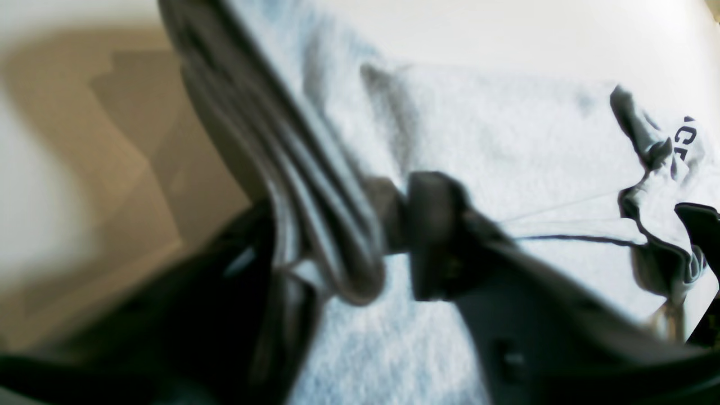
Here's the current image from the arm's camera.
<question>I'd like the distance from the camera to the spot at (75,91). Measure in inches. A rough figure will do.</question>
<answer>3 inches</answer>
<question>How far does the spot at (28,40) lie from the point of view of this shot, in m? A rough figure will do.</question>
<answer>0.08 metres</answer>
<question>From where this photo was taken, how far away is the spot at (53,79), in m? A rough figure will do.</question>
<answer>0.08 metres</answer>
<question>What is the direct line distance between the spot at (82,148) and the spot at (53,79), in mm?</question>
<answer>20 millimetres</answer>
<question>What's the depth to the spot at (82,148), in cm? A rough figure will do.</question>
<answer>9 centimetres</answer>
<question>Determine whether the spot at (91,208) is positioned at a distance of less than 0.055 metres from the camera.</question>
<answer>No</answer>
